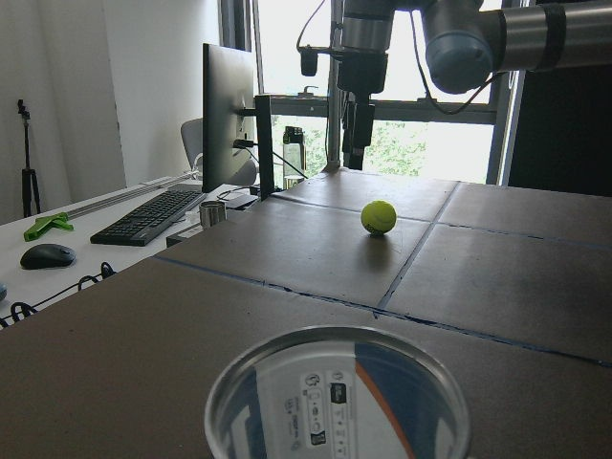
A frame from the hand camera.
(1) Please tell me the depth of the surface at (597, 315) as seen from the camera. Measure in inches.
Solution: Somewhere near 23.0in.
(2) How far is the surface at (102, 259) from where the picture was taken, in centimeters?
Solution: Close to 98.9cm.
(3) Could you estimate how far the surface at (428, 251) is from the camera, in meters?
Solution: 0.782m, roughly.
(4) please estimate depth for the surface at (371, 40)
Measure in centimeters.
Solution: Roughly 66.7cm.
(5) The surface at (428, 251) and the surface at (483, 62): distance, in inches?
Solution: About 13.1in apart.
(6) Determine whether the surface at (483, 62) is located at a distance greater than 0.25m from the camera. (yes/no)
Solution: yes
